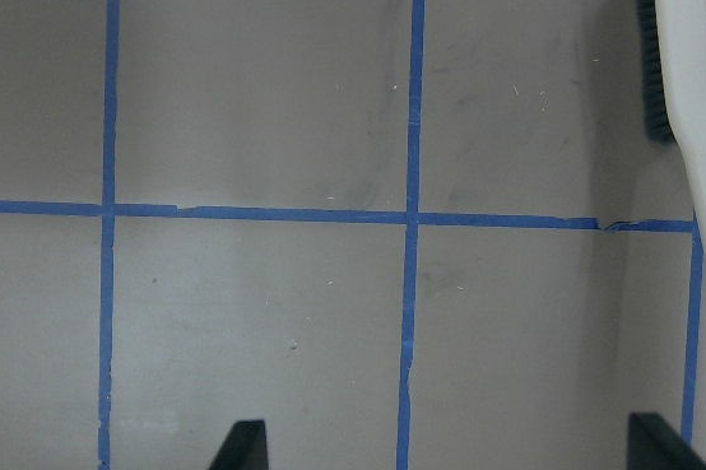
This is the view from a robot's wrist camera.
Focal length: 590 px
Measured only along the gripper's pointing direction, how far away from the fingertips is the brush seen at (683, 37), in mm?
290 millimetres
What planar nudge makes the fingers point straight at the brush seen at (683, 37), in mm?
193 millimetres to the right / 160 millimetres up
